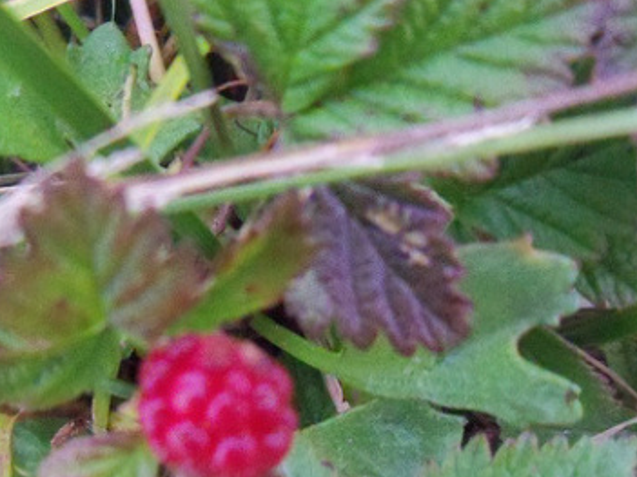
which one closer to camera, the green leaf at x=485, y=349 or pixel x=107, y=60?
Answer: the green leaf at x=485, y=349
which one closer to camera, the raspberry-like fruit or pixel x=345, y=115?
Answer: the raspberry-like fruit
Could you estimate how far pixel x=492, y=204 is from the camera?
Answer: 6.0 inches
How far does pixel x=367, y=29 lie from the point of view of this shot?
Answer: 5.4 inches
